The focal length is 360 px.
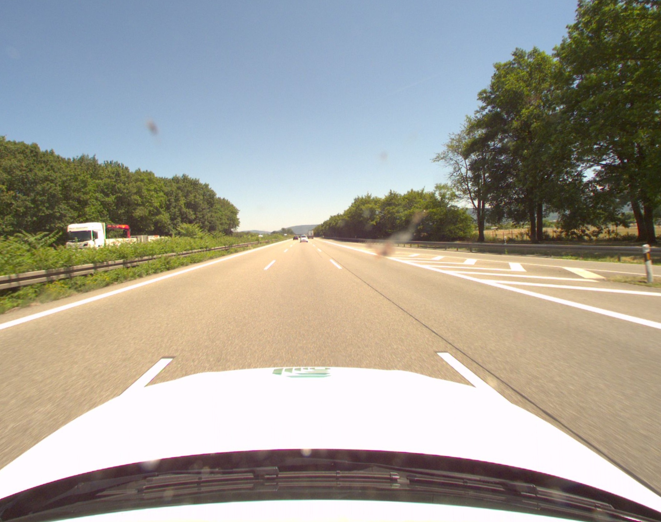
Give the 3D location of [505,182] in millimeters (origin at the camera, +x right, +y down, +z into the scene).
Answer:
(18072, -8336, 38996)

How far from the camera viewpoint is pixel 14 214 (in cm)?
4997

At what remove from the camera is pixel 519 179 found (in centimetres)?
3353

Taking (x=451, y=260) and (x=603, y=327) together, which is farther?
(x=451, y=260)

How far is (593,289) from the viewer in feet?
32.6

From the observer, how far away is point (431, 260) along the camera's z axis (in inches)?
790

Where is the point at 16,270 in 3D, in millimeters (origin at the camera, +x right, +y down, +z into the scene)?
(-7639, 228, 8001)

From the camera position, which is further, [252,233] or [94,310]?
[252,233]

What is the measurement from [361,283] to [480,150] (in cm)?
3425

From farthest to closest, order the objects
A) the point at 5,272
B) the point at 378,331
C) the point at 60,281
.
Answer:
the point at 60,281, the point at 5,272, the point at 378,331

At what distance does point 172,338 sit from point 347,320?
292 centimetres

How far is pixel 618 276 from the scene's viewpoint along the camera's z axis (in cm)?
1207

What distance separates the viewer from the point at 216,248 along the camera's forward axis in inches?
1089

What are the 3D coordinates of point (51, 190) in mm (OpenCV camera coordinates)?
(-40532, -9990, 47364)

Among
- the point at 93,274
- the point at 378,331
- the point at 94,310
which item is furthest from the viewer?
the point at 93,274

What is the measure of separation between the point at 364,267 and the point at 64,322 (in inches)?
479

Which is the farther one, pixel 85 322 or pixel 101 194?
pixel 101 194

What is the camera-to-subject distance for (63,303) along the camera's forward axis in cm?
797

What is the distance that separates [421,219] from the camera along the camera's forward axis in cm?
6125

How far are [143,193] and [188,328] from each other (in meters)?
76.7

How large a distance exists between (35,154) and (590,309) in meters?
68.5

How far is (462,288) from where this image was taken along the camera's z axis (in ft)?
33.9

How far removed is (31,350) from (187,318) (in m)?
2.37
